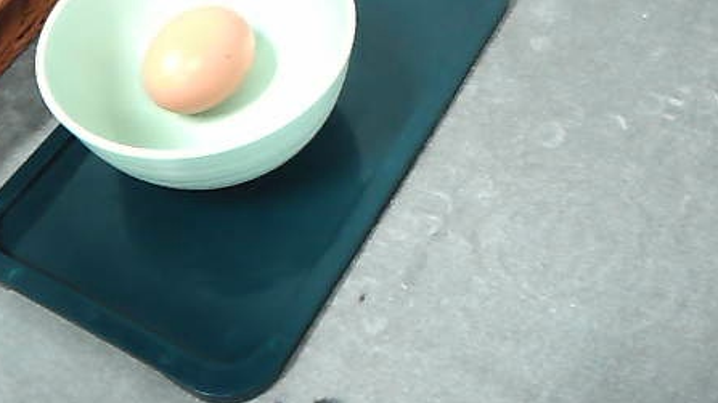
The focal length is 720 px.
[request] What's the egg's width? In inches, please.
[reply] About 2.1 in.
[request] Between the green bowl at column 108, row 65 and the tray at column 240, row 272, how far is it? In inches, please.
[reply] About 4.3 in.
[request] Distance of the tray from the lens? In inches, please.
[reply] About 12.2 in.
